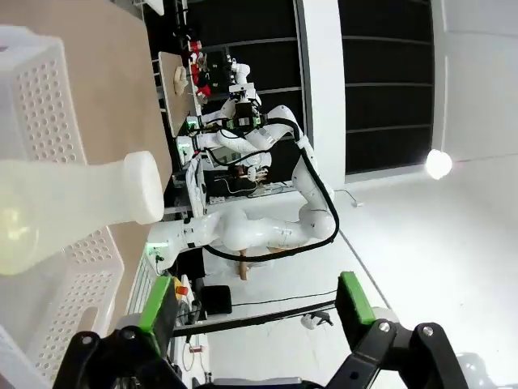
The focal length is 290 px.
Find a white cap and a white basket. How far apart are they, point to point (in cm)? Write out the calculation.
White cap: pixel (142, 185), depth ≈ 18.2 cm
White basket: pixel (45, 300), depth ≈ 25.2 cm
Difference across the image ≈ 19.9 cm
Depth difference = 25.2 − 18.2 = 7.0 cm
Straight-line distance = √(difference across the image² + depth difference²) = √(19.9² + 7.0²) = 21.1 cm
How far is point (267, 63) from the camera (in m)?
4.320
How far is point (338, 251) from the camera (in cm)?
387.0
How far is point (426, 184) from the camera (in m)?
4.952
